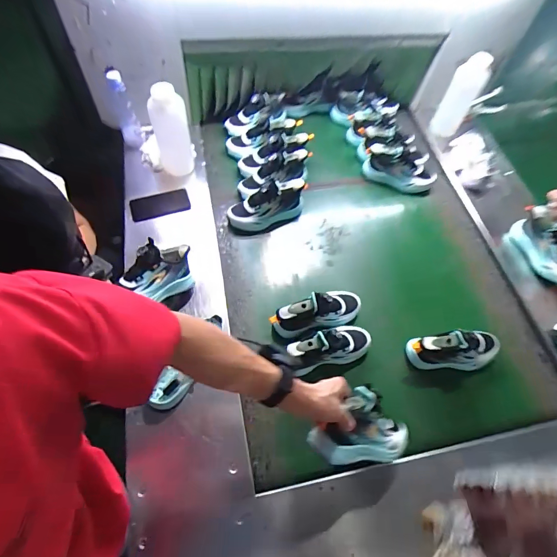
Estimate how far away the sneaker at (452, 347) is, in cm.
84.5
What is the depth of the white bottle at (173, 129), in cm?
100.4
